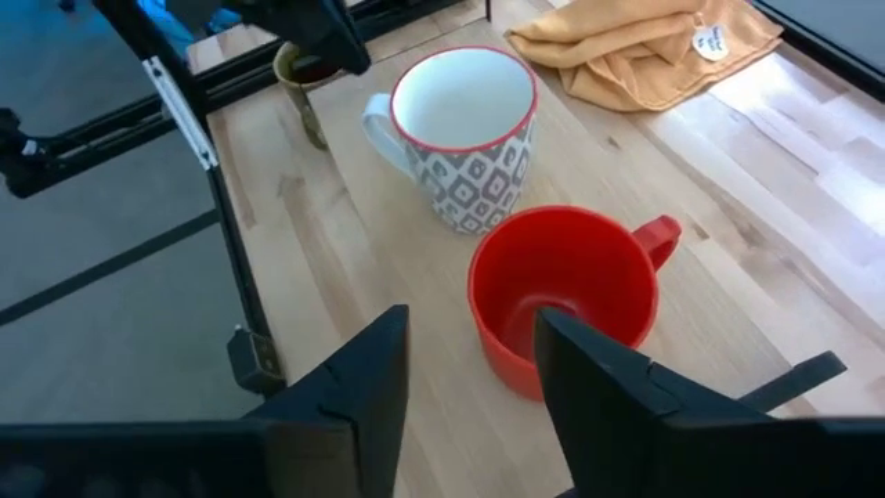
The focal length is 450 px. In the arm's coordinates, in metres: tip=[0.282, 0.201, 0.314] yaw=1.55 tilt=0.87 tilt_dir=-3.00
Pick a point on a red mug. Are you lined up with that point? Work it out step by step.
Red mug: at (560, 296)
Going straight down, the gripper lands at: (517, 423)
Offset right in the image ~ 0.032 m
Offset up in the image ~ 0.073 m
Image right, in the arm's axes = (cos(yaw), sin(yaw)) = (cos(1.55), sin(1.55)) = (0.021, 1.000)
Image up, in the arm's axes = (-sin(yaw), cos(yaw)) = (-1.000, 0.021)
Move = offset right * image right + offset up * image up = 0.032 * (0.021, 1.000) + 0.073 * (-1.000, 0.021) = (-0.072, 0.034) m
Goal = tip + move = (0.282, 0.201) + (-0.072, 0.034) = (0.210, 0.235) m
Length of the move = sqrt((-0.072)**2 + 0.034**2) = 0.080 m
Lined up (within 0.02 m)? 0.080 >= 0.02, so no
